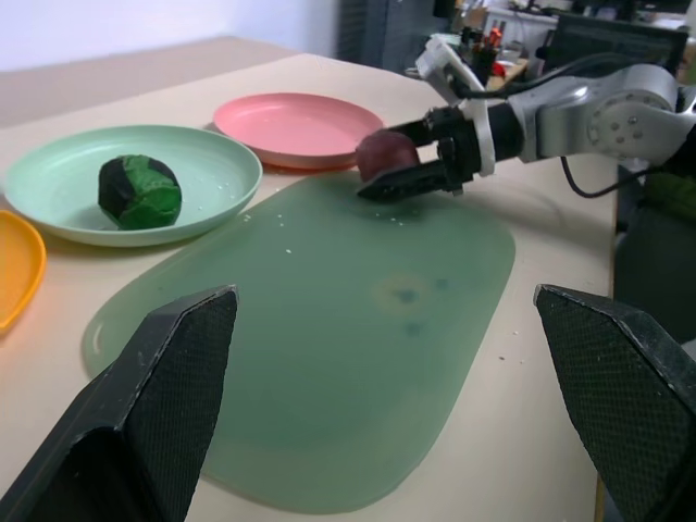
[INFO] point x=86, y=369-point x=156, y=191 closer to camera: Point x=86, y=369
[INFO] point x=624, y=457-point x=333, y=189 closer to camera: Point x=624, y=457
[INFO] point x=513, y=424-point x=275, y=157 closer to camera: Point x=513, y=424
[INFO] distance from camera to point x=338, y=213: 14.4 inches
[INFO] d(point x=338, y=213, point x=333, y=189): 1.7 inches
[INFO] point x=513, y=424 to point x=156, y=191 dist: 10.4 inches
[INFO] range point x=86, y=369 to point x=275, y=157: 10.1 inches
